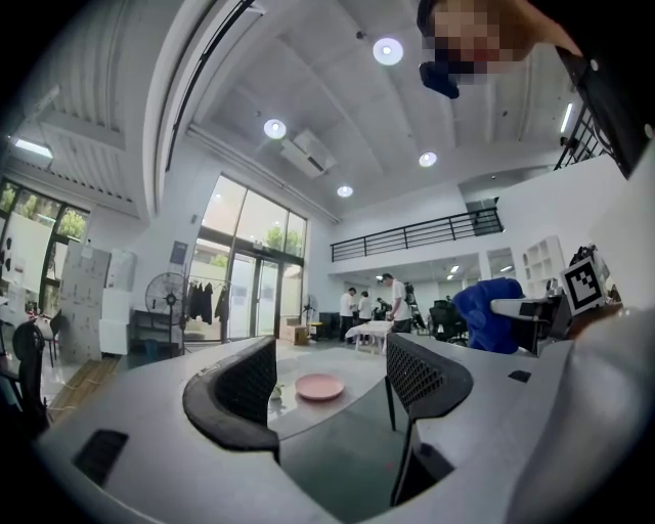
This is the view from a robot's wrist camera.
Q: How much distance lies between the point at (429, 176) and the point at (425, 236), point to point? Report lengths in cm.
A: I get 234.3cm.
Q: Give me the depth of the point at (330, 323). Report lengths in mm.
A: Somewhere near 4746mm.
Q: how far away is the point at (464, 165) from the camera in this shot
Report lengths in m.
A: Close to 3.950m.
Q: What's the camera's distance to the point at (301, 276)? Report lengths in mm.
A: Approximately 5340mm.
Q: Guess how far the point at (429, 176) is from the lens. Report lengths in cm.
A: Estimated at 464.1cm.
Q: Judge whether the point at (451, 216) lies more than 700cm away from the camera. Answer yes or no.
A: no
